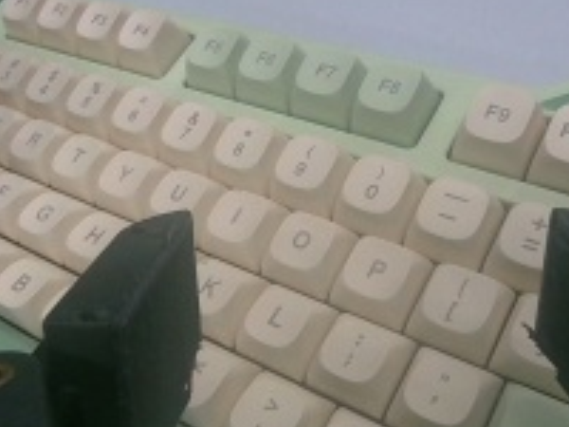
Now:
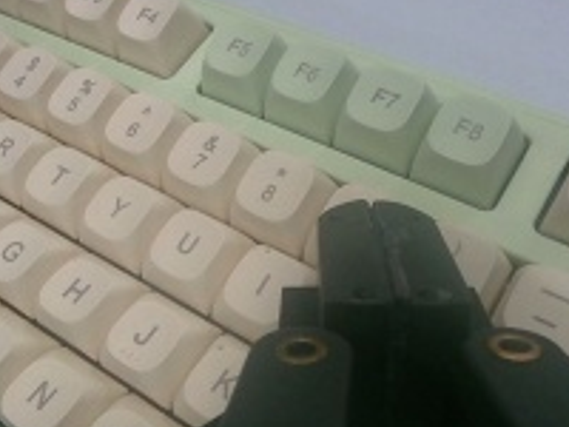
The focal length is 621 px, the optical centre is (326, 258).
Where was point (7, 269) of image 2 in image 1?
[40, 226]
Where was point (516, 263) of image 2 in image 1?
[429, 181]
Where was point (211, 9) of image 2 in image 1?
[193, 23]
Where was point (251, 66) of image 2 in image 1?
[223, 59]
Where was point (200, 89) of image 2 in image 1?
[186, 83]
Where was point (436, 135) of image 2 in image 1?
[365, 93]
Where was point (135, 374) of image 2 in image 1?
hidden
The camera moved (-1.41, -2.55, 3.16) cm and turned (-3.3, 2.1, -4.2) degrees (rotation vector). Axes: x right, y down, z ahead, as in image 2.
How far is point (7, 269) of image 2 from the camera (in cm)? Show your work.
In image 1: (40, 226)
Lens distortion: small
Without the rotation = (40, 226) rotated by (3.3, -2.1, 4.2) degrees = (15, 167)
Disparity in y = 167 - 269 = -102 px
Pixels from centre = 167 - 258 = -91 px
Depth = (focal length * move down - pixels from centre * move ahead) / disparity = (621 * (-2.55) - (-91) * 3.16) / (-102) = (-1583.55 - (-287.56)) / (-102) = -1295.99 / (-102) = 12.7 cm
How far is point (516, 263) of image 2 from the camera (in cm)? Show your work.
In image 1: (429, 181)
Lens distortion: small
Without the rotation = (429, 181) rotated by (3.3, -2.1, 4.2) degrees = (413, 152)
Disparity in y = 152 - 263 = -111 px
Pixels from centre = 152 - 258 = -106 px
Depth = (focal length * move down - pixels from centre * move ahead) / disparity = (621 * (-2.55) - (-106) * 3.16) / (-111) = (-1583.55 - (-334.96)) / (-111) = -1248.59 / (-111) = 11.2 cm
